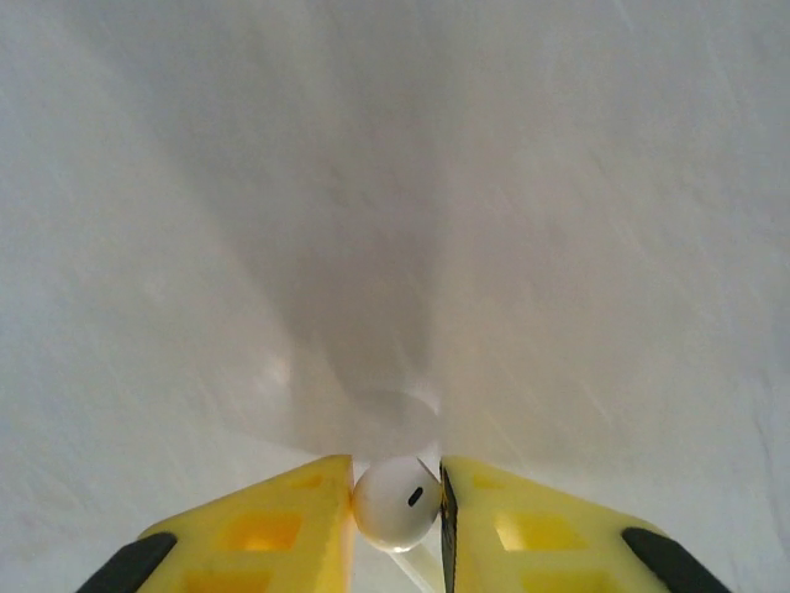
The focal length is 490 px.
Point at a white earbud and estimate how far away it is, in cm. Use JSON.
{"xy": [396, 503], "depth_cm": 8.2}
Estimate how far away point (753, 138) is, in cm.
7.3
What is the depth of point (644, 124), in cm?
7.3
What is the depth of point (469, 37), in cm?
7.1
